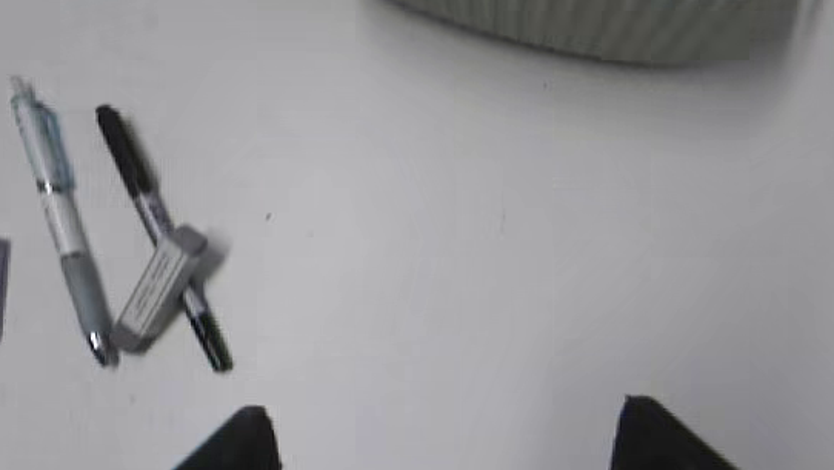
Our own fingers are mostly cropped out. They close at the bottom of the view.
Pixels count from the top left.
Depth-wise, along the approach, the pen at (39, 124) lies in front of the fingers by 25.1cm.
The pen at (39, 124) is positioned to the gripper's left.
